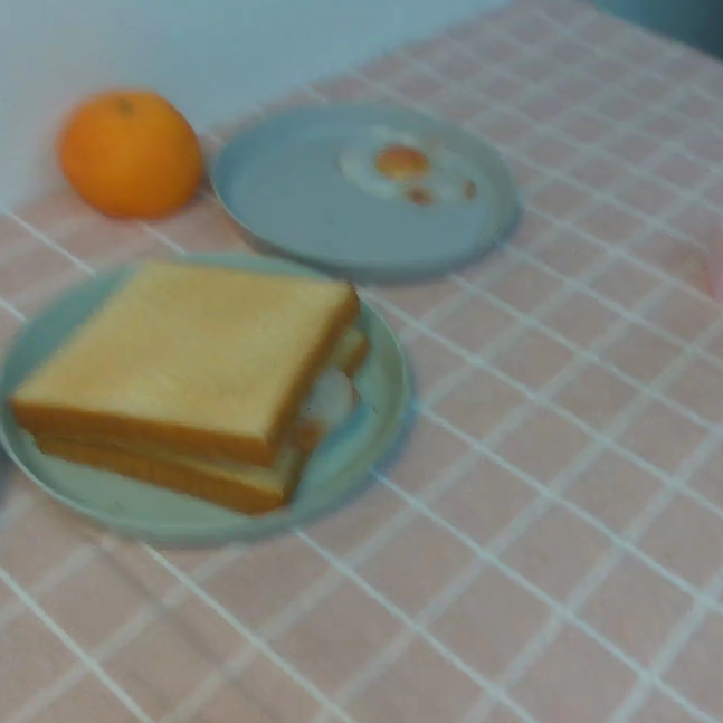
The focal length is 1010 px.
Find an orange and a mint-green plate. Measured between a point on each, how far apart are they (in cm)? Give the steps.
Orange: at (129, 145), depth ≈ 57.2 cm
Mint-green plate: at (139, 509), depth ≈ 43.5 cm
Offset in the image plane ≈ 18.8 cm
Depth offset = 57.2 - 43.5 = 13.7 cm
Straight-line distance = √(offset in the image plane² + depth offset²) = √(18.8² + 13.7²) = 23.3 cm
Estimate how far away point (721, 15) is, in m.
1.233
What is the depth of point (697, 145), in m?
0.742
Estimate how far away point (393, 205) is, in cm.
63.6
